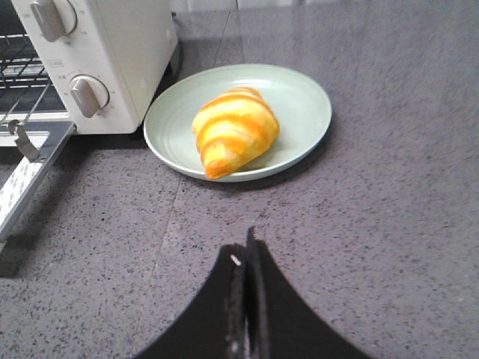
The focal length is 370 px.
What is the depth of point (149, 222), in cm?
32.6
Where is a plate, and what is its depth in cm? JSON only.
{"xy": [300, 104], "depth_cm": 41.1}
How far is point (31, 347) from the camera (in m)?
0.257
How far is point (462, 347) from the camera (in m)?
0.228
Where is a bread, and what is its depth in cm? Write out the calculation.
Position in the image: (236, 126)
Edge pixels: (199, 151), (269, 106)
Apparent span = sqrt((269 - 199)^2 + (151 - 106)^2) = 83 px
Real span: about 7.6 cm
Distance from the camera = focal length * real span / apparent span = 370 * 7.6 / 83 = 33.9 cm
